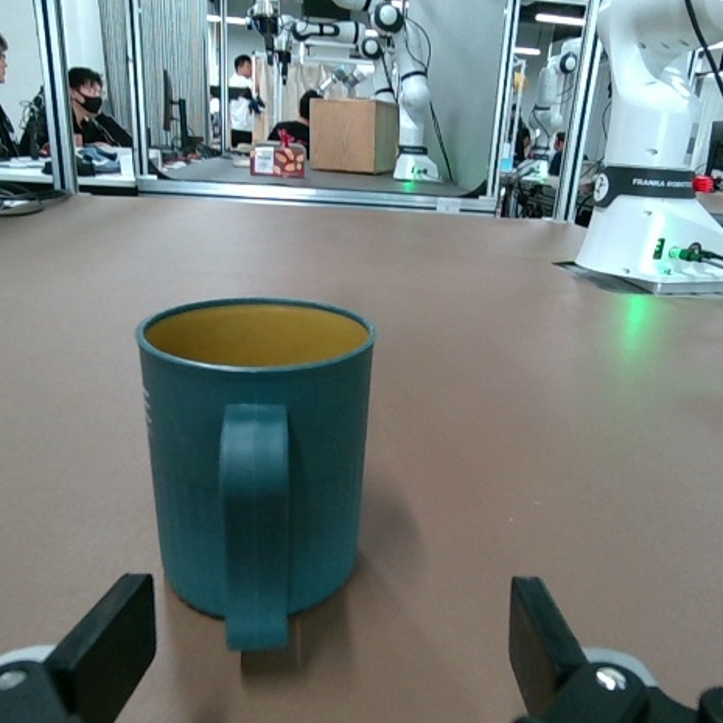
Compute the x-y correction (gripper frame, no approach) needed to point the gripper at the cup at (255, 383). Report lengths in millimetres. 24 millimetres left, 54 millimetres up
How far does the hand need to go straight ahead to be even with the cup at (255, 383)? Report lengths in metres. 0.015 metres
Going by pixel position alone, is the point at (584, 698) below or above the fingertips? below
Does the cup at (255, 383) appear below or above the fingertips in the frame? above
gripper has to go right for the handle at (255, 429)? no
